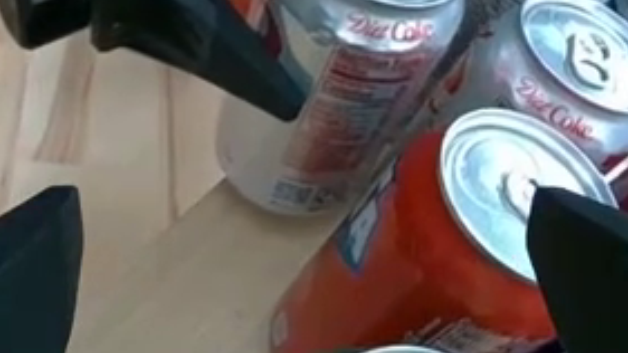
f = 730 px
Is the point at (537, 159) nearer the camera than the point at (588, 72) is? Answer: yes
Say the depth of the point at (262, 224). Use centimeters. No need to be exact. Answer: 30
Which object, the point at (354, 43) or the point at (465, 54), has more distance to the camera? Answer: point at (465, 54)
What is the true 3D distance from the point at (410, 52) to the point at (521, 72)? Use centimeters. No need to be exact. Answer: 4
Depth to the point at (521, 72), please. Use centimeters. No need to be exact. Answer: 23
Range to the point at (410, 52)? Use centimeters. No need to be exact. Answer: 22
